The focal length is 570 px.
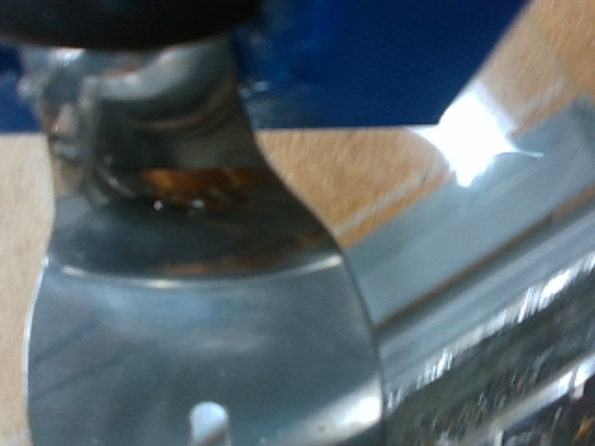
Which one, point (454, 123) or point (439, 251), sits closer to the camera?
point (439, 251)

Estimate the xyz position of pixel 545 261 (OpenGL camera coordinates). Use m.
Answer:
(0.064, -0.011, -0.152)

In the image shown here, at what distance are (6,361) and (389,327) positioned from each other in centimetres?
16.1

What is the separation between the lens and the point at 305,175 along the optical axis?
23.0 centimetres

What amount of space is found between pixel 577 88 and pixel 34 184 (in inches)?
8.69

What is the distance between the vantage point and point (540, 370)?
0.164 metres

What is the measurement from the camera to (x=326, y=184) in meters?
0.230

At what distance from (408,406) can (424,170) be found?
111 millimetres

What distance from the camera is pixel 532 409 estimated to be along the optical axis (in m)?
0.107

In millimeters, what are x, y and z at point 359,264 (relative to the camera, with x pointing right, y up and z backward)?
(16, -13, -166)

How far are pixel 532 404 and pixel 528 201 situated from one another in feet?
0.238

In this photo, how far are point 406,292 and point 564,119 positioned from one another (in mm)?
68

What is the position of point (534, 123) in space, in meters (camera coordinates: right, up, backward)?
(0.067, 0.029, -0.169)

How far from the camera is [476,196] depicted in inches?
6.52

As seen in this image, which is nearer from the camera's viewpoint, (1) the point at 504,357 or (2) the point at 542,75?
(1) the point at 504,357

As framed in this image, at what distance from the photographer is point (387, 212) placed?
0.233 m

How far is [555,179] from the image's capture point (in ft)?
0.537

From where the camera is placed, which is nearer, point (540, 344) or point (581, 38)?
point (540, 344)

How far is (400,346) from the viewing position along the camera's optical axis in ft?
0.500

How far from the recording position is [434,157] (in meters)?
0.232

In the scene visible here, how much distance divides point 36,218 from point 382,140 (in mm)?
140
